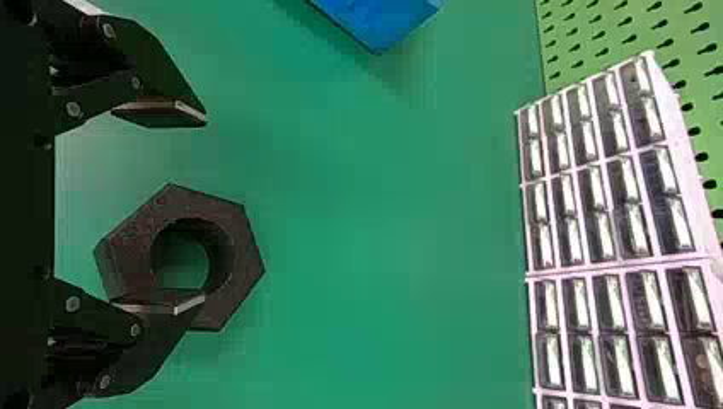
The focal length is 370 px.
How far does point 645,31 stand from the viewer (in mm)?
726

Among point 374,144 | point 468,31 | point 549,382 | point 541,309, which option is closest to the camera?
point 374,144

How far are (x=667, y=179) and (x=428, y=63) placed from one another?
0.36m

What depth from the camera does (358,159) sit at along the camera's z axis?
409 mm

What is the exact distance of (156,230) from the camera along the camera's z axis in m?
0.21

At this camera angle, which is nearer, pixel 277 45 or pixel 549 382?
pixel 277 45

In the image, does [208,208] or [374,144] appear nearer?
[208,208]

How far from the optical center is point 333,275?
351 mm

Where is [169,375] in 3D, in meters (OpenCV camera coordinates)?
(-0.129, 0.112, 0.242)

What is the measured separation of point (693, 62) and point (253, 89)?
0.77m

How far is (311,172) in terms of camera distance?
1.183ft

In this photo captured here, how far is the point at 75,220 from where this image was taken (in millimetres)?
227

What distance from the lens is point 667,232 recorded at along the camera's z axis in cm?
46.8

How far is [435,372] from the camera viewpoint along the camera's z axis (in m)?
0.41

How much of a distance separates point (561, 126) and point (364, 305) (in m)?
0.49

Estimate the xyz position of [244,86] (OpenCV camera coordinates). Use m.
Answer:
(-0.108, -0.111, 0.334)

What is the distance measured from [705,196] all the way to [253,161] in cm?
67.7

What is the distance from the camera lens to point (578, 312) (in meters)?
0.51

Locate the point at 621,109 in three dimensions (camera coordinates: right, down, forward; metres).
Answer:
(0.398, -0.151, 0.561)

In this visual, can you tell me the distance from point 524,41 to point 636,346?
2.276ft

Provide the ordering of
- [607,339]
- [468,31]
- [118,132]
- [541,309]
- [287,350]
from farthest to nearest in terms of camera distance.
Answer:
[468,31]
[541,309]
[607,339]
[287,350]
[118,132]

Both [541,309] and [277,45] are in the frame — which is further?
[541,309]

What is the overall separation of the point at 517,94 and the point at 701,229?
405mm
